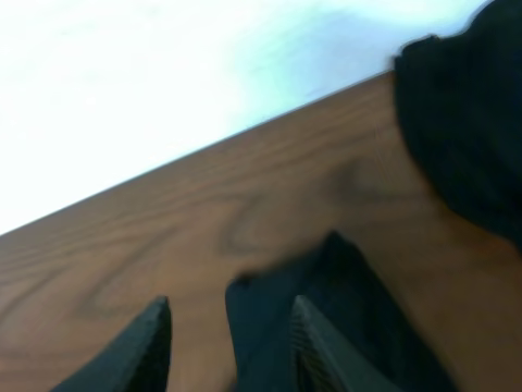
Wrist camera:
* **the black garment at [489, 82] vertical misalignment, end effector frame:** up: 0.04 meters
* **the black garment at [489, 82] along-axis distance ahead of gripper:** 0.15 meters
* **the black garment at [489, 82] left/right of gripper:** right
